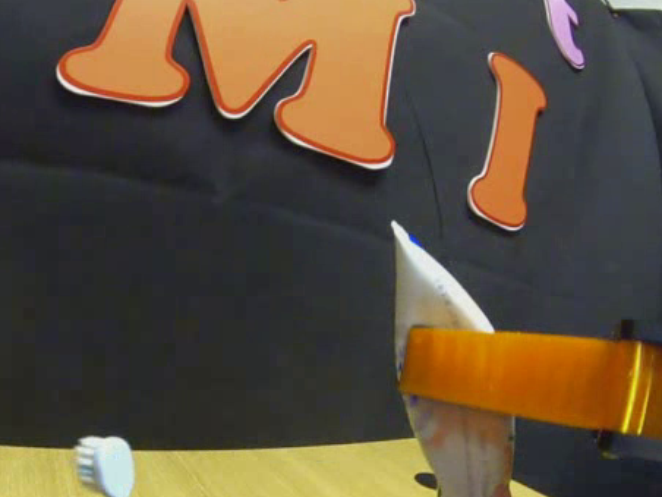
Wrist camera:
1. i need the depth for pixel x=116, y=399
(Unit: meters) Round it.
0.43m, roughly.
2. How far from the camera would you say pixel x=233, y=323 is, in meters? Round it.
It's 0.51m away.
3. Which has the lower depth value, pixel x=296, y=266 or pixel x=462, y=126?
The nearer one is pixel x=296, y=266.
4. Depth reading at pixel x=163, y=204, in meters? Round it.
The depth is 0.44m.
